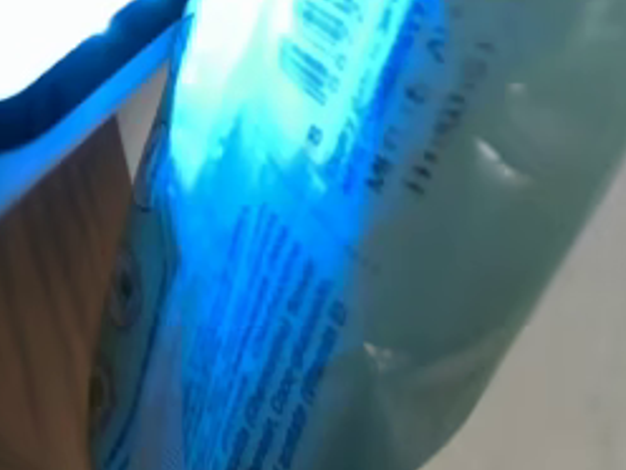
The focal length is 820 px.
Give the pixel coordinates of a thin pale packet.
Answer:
(468, 170)

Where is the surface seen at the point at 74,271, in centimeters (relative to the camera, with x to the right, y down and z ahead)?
(-6.7, 1.0, 22.5)

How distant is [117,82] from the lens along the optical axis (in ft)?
0.372

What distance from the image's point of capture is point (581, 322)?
0.203 metres

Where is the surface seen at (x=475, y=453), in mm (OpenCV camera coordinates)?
(48, 65, 245)

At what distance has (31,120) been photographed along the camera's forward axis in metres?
0.102

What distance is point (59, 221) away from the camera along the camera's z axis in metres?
0.215

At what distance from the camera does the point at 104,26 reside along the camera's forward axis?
0.110 m

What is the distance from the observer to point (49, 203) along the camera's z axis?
8.26 inches

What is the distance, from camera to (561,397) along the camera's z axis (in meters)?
0.219

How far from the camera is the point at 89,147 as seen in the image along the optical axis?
222 mm
